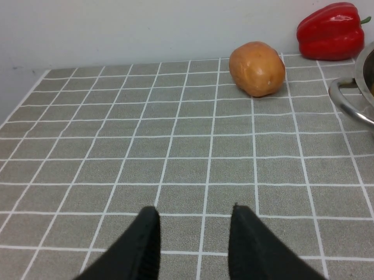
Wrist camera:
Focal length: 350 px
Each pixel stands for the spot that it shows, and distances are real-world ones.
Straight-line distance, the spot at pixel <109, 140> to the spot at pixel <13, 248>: 12 cm.
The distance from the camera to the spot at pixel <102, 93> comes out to 39 cm.
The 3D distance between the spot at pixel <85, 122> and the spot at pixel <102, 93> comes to 5 cm.
